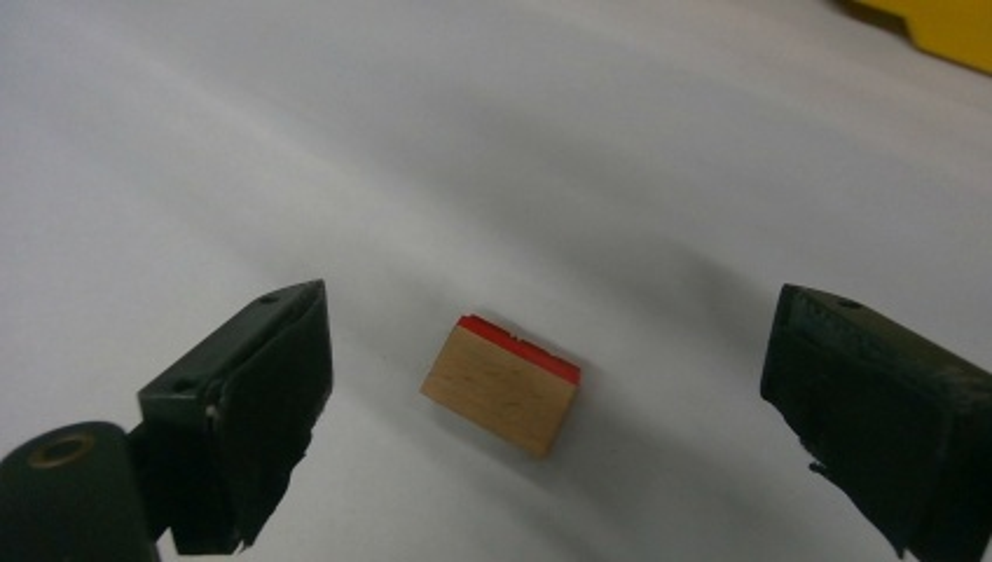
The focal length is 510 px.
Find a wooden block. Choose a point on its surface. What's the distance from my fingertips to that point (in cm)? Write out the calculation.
Where the fingertips would meet: pixel (535, 310), depth ~ 11.2 cm
Wooden block: pixel (501, 385), depth ~ 13.0 cm
Ahead = object depth - fingertip depth = 13.0 - 11.2 = 1.8 cm
Right of the fingertips ~ -0.7 cm
Down from the fingertips ~ 2.0 cm
Distance = sqrt(ahead**2 + right**2 + down**2) = sqrt(1.8**2 + (-0.7)**2 + 2.0**2) = 2.8 cm
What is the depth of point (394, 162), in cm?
17.2
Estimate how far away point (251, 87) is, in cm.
18.9
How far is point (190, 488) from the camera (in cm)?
6.2
